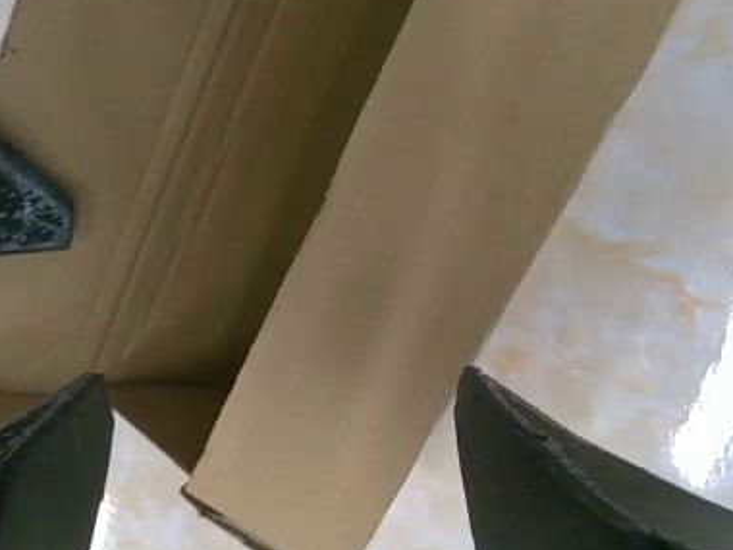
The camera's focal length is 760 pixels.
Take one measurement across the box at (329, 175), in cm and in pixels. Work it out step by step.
Real size ≈ 12.9 cm
Edges: (1, 52), (534, 252)
Size in the image = √((534 - 1)² + (252 - 52)²) = 569 px
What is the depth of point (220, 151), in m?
0.21
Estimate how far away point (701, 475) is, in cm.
25.4
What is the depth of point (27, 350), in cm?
20.8
